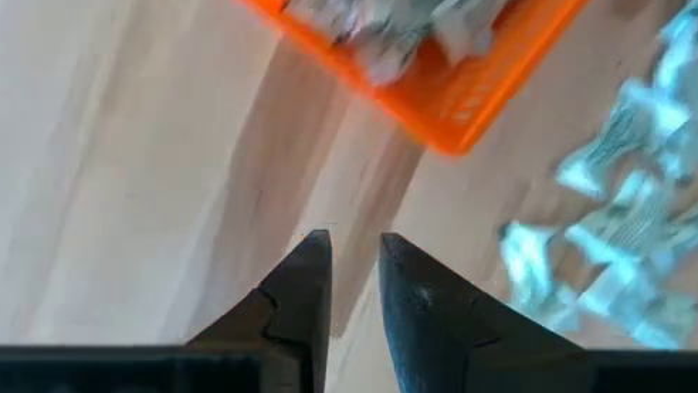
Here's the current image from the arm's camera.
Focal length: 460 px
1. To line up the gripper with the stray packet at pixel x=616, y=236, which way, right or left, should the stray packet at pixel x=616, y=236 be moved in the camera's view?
left
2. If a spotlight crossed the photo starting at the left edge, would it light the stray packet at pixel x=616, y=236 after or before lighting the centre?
after
